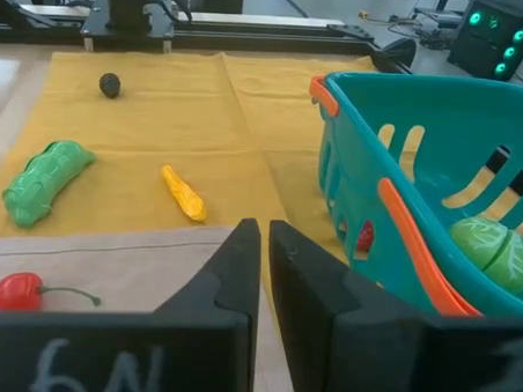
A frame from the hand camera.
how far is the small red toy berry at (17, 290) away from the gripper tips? 159 mm.
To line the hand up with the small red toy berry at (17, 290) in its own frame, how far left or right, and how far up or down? Left by 123 mm, down by 70 mm.
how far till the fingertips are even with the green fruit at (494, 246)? 106 mm.
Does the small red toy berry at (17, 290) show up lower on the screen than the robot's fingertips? Yes.
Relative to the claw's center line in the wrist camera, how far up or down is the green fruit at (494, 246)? Down by 63 mm.
